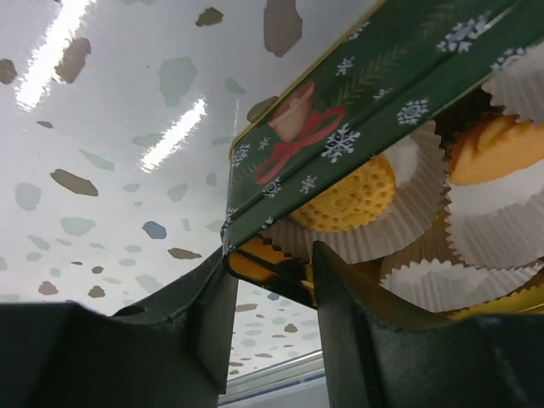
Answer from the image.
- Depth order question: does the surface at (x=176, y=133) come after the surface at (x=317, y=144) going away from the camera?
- yep
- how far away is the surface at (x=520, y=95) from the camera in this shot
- 9.3 centimeters
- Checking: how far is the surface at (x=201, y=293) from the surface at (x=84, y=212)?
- 11.5 centimeters
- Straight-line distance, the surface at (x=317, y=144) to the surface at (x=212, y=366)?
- 6.6 centimeters
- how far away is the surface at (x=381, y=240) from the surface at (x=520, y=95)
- 7.3 centimeters
